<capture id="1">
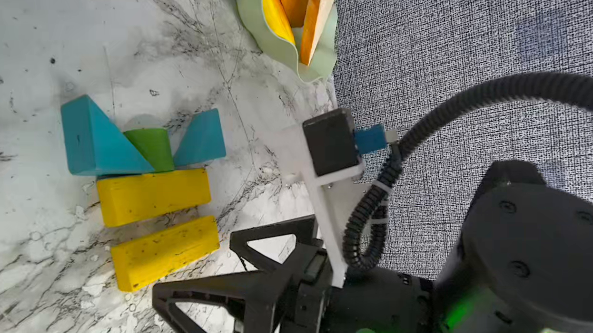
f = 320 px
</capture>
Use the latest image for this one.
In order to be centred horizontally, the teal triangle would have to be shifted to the right.
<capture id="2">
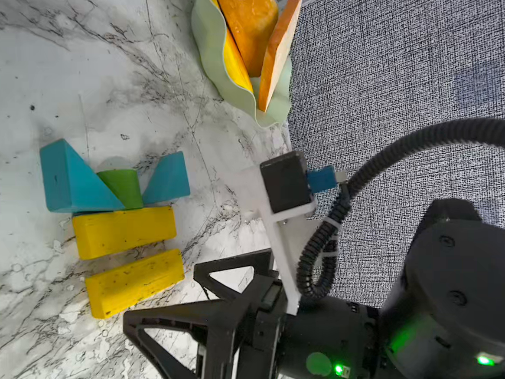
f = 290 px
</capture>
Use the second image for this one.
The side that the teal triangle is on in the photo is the left.
